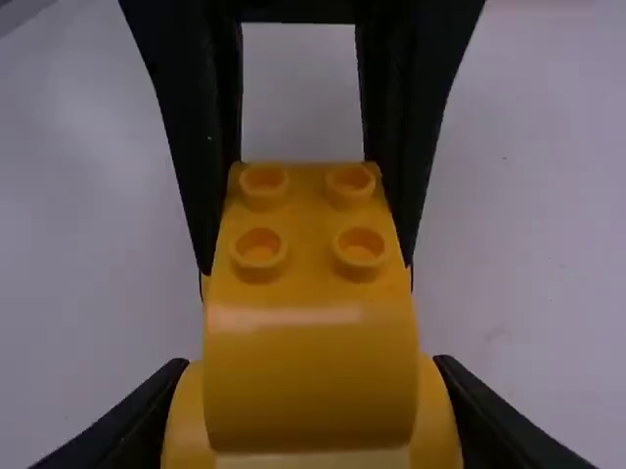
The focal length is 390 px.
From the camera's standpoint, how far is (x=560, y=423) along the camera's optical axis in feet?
0.337

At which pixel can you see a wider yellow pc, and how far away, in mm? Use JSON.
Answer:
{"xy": [187, 430], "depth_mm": 65}

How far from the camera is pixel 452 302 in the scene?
5.06 inches

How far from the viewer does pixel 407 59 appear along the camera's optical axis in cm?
6.5

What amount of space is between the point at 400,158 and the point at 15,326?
0.436ft

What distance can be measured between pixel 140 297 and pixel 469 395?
0.108 metres

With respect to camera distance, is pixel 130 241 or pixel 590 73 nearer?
pixel 130 241

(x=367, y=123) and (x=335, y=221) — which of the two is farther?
(x=367, y=123)

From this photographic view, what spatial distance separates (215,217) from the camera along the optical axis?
0.072 meters

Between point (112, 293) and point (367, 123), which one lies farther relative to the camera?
point (112, 293)

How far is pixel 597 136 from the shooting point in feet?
0.639

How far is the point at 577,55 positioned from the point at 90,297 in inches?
12.85

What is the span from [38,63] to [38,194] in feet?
0.500

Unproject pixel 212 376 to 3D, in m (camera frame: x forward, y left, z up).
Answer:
(0.057, 0.015, -0.021)

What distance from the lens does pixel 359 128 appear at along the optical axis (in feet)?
0.659

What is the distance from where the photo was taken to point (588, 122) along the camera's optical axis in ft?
0.670

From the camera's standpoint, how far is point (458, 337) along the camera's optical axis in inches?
4.72

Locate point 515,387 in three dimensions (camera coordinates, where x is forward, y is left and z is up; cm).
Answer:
(10.9, -5.8, -4.3)
